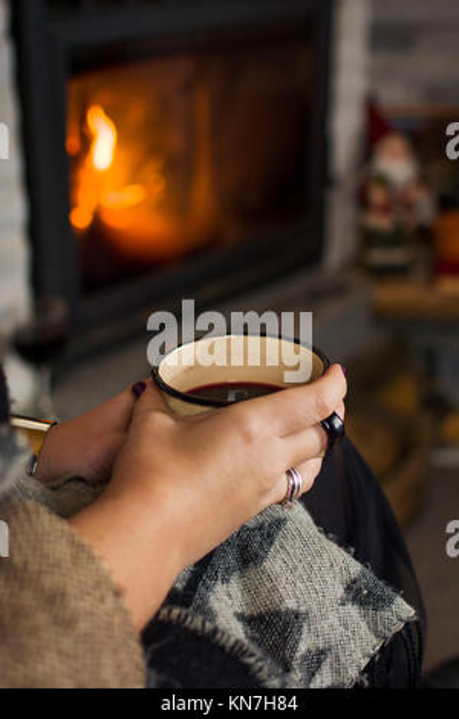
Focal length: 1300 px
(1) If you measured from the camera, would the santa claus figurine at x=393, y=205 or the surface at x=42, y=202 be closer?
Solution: The surface at x=42, y=202.
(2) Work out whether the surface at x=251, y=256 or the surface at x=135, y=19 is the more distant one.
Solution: The surface at x=251, y=256.
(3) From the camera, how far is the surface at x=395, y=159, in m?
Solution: Around 2.22 metres.
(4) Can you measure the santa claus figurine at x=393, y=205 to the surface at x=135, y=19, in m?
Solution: Around 0.68 metres.
